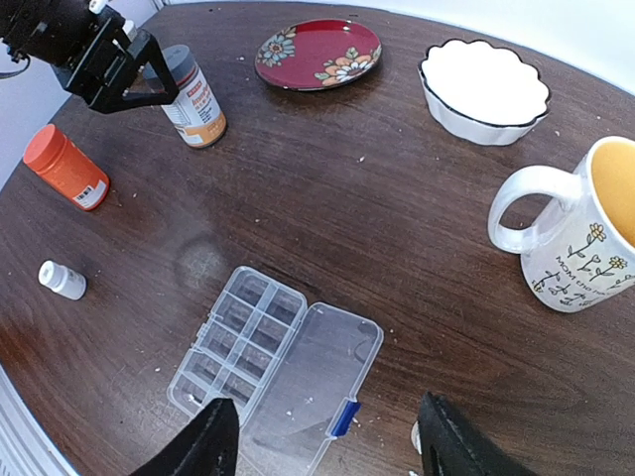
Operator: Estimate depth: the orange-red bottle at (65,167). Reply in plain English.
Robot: Along the camera's viewing axis, the orange-red bottle at (65,167) is 11.0 inches out.
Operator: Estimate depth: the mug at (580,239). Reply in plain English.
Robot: Along the camera's viewing axis, the mug at (580,239) is 6.2 inches out.
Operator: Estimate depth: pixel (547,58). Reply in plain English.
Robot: Along the camera's viewing axis, pixel (547,58) is 13.9 inches out.
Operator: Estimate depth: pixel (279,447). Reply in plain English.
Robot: Along the camera's viewing axis, pixel (279,447) is 8.5 inches out.
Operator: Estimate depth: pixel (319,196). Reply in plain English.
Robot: Along the camera's viewing axis, pixel (319,196) is 11.9 inches out.
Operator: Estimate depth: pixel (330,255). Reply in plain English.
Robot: Along the camera's viewing axis, pixel (330,255) is 10.9 inches out.
